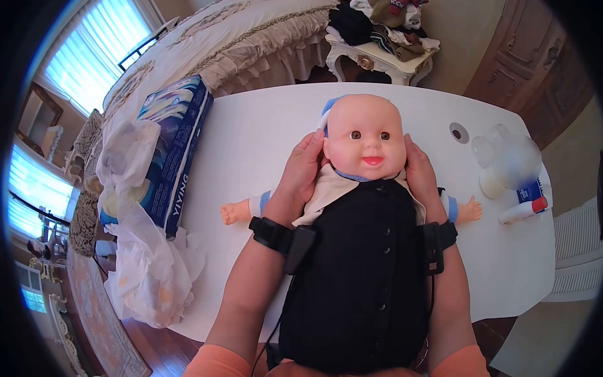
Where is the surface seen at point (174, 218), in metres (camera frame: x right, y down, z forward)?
(-0.238, 0.053, 0.313)

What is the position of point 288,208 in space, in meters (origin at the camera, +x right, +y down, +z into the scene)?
(-0.017, 0.027, 0.266)

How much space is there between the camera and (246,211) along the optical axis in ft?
1.002

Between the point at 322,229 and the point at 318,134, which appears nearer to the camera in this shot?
the point at 322,229

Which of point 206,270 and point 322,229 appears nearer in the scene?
point 322,229

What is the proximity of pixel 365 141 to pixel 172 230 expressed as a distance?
348 mm

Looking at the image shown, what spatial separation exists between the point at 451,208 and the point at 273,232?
0.278 metres

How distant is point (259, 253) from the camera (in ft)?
0.815

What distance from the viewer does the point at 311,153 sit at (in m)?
0.274

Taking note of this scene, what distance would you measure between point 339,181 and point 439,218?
0.156 m

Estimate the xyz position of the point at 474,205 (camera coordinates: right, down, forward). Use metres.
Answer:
(0.307, 0.028, 0.252)

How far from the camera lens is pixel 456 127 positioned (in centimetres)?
35.0

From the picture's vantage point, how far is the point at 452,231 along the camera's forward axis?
222 mm

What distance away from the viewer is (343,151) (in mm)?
230

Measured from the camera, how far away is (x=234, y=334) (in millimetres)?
178

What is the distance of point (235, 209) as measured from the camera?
311 mm

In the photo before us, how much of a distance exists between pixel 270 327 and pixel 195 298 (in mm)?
152

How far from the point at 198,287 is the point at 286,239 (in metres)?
0.207

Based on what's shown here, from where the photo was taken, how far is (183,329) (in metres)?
0.254

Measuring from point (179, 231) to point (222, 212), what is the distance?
10.6 cm
